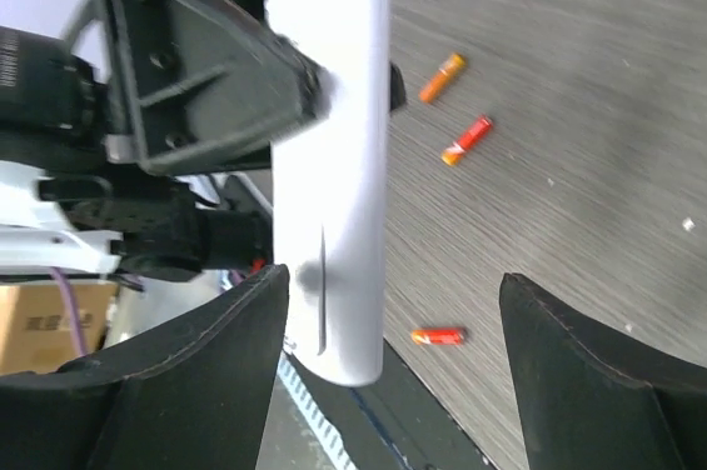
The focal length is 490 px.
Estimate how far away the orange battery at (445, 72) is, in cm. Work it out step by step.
True size ~ 4.4 cm
Opposite edges: (421, 99), (462, 56)
Size in pixels = sqrt((462 - 421)**2 + (99 - 56)**2) = 59 px
Depth = focal length * true size / size in pixels = 490 * 4.4 / 59 = 36.5 cm
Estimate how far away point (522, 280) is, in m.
0.130
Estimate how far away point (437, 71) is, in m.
0.370
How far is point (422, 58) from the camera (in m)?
0.383
